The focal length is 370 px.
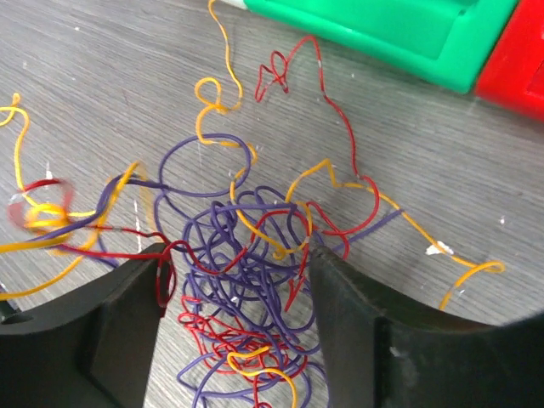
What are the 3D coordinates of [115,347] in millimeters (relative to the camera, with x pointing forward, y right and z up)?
(89, -40, -36)

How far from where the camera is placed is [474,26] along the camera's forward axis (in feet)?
0.438

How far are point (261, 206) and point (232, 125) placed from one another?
55mm

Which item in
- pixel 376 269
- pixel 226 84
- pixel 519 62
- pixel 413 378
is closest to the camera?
pixel 413 378

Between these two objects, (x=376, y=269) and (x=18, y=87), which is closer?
(x=376, y=269)

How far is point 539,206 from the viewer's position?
0.158m

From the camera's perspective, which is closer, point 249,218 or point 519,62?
point 519,62

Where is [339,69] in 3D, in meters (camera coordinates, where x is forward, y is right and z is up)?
(0.201, 0.036, 0.072)

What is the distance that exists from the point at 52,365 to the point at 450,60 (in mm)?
158

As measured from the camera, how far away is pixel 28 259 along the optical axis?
0.278 metres

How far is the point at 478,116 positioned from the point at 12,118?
1.179 feet

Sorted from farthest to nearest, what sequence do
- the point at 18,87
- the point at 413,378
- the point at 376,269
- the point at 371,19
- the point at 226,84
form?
the point at 18,87 → the point at 226,84 → the point at 376,269 → the point at 371,19 → the point at 413,378

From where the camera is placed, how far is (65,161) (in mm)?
277

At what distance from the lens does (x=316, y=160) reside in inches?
7.79

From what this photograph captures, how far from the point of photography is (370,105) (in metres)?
0.191

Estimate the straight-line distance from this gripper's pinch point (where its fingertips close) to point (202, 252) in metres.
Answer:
0.071

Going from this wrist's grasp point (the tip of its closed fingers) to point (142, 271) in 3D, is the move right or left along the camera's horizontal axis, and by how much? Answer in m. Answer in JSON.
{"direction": "left", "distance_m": 0.026}

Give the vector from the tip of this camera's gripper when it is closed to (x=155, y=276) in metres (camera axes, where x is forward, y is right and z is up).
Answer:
(-0.017, -0.028, -0.007)

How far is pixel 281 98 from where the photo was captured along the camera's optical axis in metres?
0.212

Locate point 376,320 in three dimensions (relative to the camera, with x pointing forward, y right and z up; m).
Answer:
(0.080, 0.022, -0.025)

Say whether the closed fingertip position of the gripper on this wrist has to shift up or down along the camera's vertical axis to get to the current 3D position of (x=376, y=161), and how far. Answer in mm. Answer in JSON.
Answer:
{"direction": "up", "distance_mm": 41}

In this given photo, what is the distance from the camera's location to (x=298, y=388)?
183 mm

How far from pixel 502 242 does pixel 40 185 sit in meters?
0.301

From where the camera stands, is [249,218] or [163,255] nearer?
[163,255]

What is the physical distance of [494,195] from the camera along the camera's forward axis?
16.5 centimetres

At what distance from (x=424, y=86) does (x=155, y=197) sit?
0.167 metres

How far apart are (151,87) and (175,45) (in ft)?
0.108
